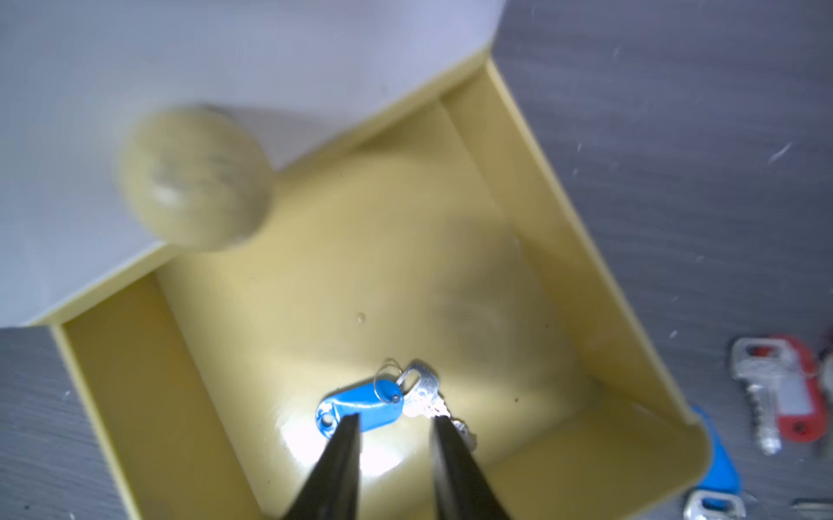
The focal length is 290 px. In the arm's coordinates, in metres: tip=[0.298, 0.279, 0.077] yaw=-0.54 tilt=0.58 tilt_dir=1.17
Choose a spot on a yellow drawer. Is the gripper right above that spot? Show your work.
Yellow drawer: at (421, 250)
Going straight down, the gripper lands at: (415, 376)
Gap right in the image ≈ 0.003 m
Gap up in the image ≈ 0.063 m
Image right, in the arm's axes = (cos(yaw), sin(yaw)) = (cos(-0.54), sin(-0.54)) = (0.858, -0.514)
Image up, in the arm's axes = (-sin(yaw), cos(yaw)) = (0.514, 0.858)
Move = gap right * image right + gap up * image up = 0.003 * (0.858, -0.514) + 0.063 * (0.514, 0.858) = (0.035, 0.053) m
Goal = tip + move = (0.298, 0.279) + (0.035, 0.053) = (0.333, 0.332) m
Distance to move = sqrt(0.035^2 + 0.053^2) = 0.064 m
Lined up (within 0.02 m)? 0.064 >= 0.02, so no
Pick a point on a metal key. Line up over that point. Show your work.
Metal key: at (423, 399)
Going straight down, the gripper lands at: (415, 376)
Gap right in the image ≈ 0.005 m
Gap up in the image ≈ -0.011 m
Image right, in the arm's axes = (cos(yaw), sin(yaw)) = (cos(-0.54), sin(-0.54)) = (0.858, -0.514)
Image up, in the arm's axes = (-sin(yaw), cos(yaw)) = (0.514, 0.858)
Move = gap right * image right + gap up * image up = 0.005 * (0.858, -0.514) + (-0.011) * (0.514, 0.858) = (-0.001, -0.012) m
Goal = tip + move = (0.298, 0.279) + (-0.001, -0.012) = (0.297, 0.267) m
Distance to move = sqrt((-0.001)^2 + (-0.012)^2) = 0.012 m
Lined up to begin with (within 0.02 m)? 0.012 < 0.02, so yes
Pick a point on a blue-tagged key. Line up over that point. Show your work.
Blue-tagged key: at (377, 405)
Going straight down, the gripper lands at: (415, 376)
Gap right in the image ≈ -0.019 m
Gap up in the image ≈ -0.014 m
Image right, in the arm's axes = (cos(yaw), sin(yaw)) = (cos(-0.54), sin(-0.54)) = (0.858, -0.514)
Image up, in the arm's axes = (-sin(yaw), cos(yaw)) = (0.514, 0.858)
Move = gap right * image right + gap up * image up = -0.019 * (0.858, -0.514) + (-0.014) * (0.514, 0.858) = (-0.023, -0.002) m
Goal = tip + move = (0.298, 0.279) + (-0.023, -0.002) = (0.275, 0.277) m
Distance to move = sqrt((-0.023)^2 + (-0.002)^2) = 0.023 m
Lined up to begin with (within 0.02 m)? 0.023 >= 0.02, so no
